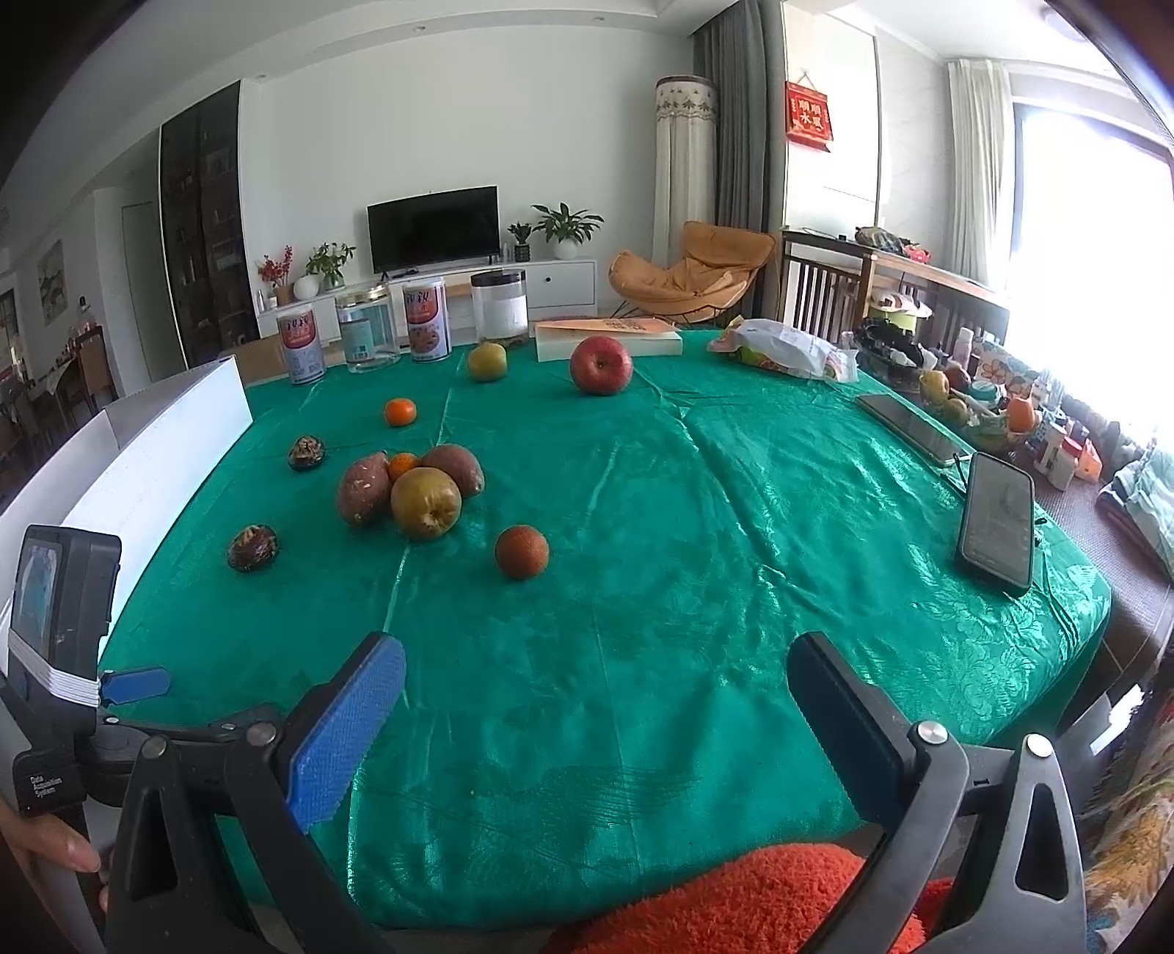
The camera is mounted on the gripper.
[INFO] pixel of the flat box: (660, 346)
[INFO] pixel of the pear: (426, 503)
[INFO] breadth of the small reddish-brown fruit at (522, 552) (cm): 3.3
